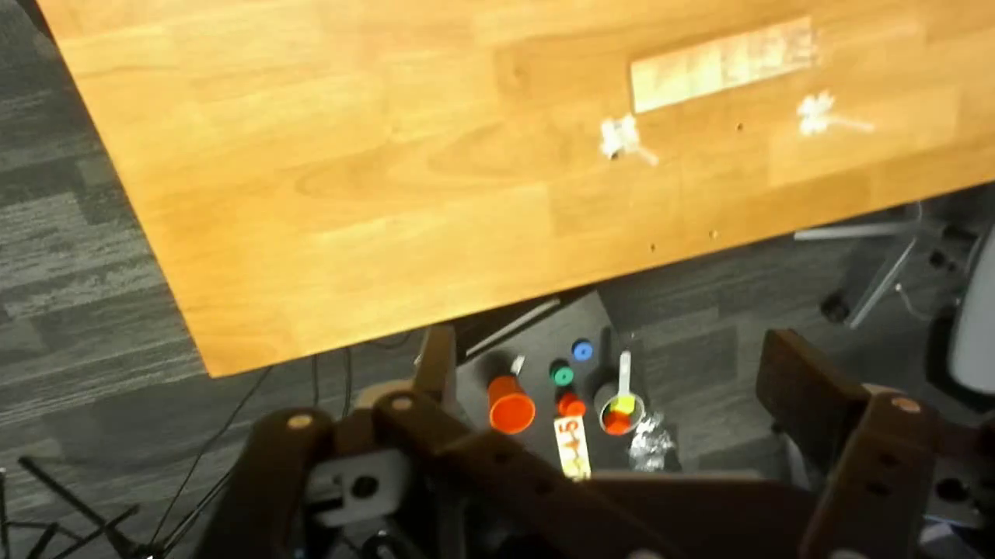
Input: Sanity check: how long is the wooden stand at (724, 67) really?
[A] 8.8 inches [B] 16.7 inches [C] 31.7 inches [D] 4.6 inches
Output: [A] 8.8 inches
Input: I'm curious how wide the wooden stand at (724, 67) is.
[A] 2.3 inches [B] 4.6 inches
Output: [A] 2.3 inches
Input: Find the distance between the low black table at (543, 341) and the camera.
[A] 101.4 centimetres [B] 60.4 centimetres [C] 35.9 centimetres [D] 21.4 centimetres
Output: [A] 101.4 centimetres
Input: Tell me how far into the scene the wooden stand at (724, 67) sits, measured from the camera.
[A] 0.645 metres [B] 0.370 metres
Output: [A] 0.645 metres
